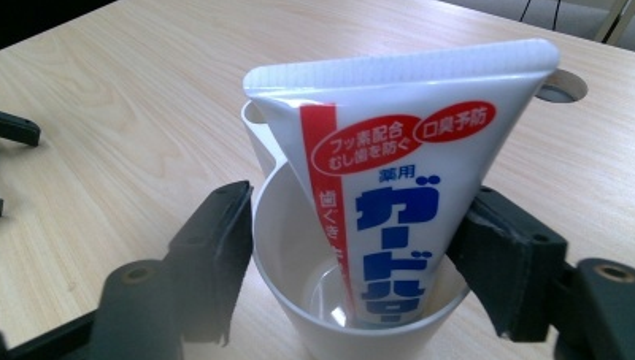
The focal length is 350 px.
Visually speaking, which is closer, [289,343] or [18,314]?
[289,343]

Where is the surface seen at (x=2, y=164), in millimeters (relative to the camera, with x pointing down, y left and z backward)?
(-14, 280, -305)

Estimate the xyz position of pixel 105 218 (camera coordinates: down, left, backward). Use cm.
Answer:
(2.8, 15.6, -25.2)

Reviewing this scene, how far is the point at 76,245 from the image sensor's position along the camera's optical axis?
0.784ft

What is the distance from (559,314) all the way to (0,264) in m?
0.318

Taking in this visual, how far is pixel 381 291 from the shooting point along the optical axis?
0.304 ft

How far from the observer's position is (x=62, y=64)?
1.340ft

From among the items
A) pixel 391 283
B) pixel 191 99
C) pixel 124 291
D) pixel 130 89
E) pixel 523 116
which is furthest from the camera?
pixel 130 89

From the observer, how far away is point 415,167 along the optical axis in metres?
0.064

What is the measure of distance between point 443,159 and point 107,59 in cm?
45.6

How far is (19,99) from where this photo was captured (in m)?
0.370

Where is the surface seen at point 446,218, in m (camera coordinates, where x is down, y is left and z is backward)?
(0.008, -0.028, -0.074)

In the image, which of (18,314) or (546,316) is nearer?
(546,316)

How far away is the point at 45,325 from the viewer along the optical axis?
7.98 inches

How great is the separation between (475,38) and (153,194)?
338 mm

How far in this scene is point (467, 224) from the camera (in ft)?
0.275

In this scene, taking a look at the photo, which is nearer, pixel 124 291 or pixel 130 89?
pixel 124 291

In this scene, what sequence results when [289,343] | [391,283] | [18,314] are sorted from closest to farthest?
1. [391,283]
2. [289,343]
3. [18,314]

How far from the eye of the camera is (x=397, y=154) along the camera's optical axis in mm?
62

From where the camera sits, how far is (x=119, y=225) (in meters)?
0.245

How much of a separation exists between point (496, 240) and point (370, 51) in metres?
0.315

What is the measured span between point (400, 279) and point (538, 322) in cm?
3.1

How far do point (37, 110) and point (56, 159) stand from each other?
0.095m
